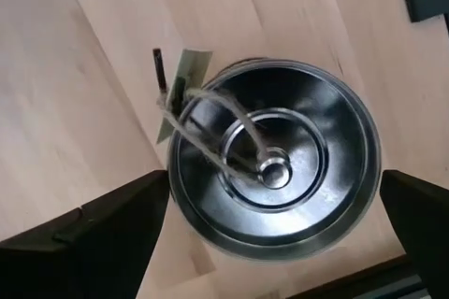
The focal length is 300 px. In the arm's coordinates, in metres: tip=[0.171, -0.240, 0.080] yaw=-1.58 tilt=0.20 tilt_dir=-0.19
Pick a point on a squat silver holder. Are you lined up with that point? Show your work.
Squat silver holder: pixel (271, 160)
Spot straight below the gripper: (278, 186)
Gap right in the picture ≈ -0.003 m
Gap up in the picture ≈ 0.012 m
Picture right, in the arm's axes = (cos(yaw), sin(yaw)) = (cos(-1.58), sin(-1.58)) = (-0.009, -1.000)
Picture up, in the arm's axes = (-sin(yaw), cos(yaw)) = (1.000, -0.009)
Move = gap right × picture right + gap up × picture up = -0.003 × (-0.009, -1.000) + 0.012 × (1.000, -0.009) = (0.012, 0.003) m
Goal = tip + move = (0.171, -0.240) + (0.012, 0.003) = (0.183, -0.237) m
Distance to move = √(0.012² + 0.003²) = 0.012 m
Lined up (within 0.02 m)? 0.012 < 0.02, so yes
